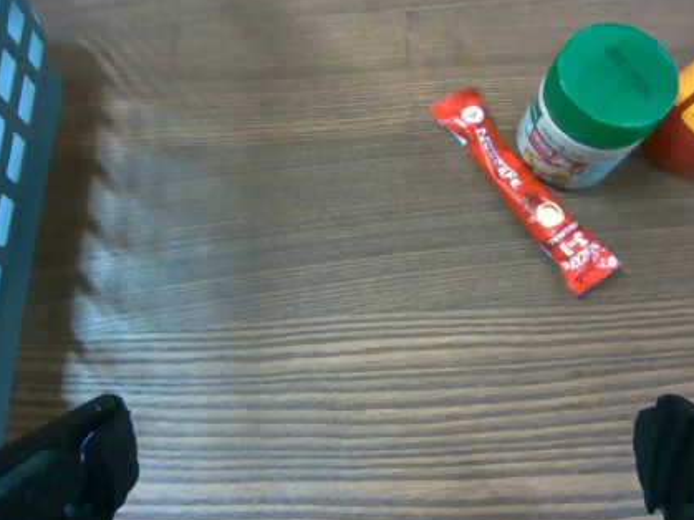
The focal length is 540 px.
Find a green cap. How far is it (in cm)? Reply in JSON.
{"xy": [612, 83], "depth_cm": 28.1}
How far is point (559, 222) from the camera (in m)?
0.329
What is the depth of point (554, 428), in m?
0.306
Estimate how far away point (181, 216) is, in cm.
33.9
